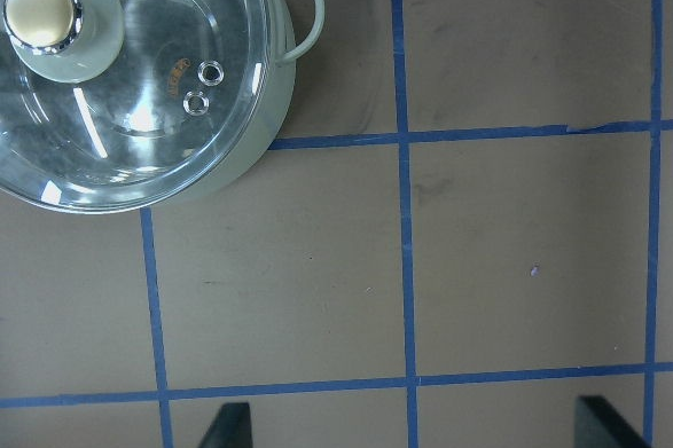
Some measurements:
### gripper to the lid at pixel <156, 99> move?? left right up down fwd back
left by 17.7 centimetres, up by 12.4 centimetres and forward by 26.1 centimetres

